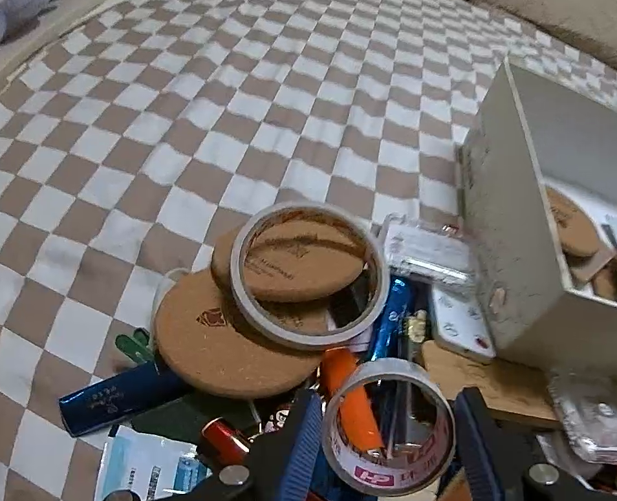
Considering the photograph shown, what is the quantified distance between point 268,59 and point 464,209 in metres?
0.302

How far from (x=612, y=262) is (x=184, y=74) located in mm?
503

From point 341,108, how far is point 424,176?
0.124 metres

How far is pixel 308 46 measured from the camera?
0.493 m

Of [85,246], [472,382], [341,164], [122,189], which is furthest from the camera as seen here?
[341,164]

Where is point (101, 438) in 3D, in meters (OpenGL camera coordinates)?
(-0.125, -0.101, -0.190)

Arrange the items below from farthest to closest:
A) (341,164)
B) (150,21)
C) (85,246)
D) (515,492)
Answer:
(150,21) → (341,164) → (85,246) → (515,492)

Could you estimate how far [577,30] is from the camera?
71.4 centimetres

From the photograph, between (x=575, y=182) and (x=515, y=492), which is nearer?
(x=515, y=492)

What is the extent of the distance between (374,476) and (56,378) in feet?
0.658

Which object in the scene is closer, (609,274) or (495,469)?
(495,469)

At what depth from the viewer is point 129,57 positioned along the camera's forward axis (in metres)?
0.414

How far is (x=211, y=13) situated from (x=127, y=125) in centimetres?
28.5

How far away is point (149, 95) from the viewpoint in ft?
1.231

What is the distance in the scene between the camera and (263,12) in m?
0.533

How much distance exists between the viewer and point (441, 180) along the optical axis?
1.231 feet

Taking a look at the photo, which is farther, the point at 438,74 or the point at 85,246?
the point at 438,74

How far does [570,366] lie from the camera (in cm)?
20.9

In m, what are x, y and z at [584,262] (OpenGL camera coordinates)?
(0.251, -0.005, -0.301)

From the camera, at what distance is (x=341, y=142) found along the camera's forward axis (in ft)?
1.266

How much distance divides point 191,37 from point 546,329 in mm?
516

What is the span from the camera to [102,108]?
352mm

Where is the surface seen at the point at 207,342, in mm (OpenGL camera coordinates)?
(-55, -47, -205)
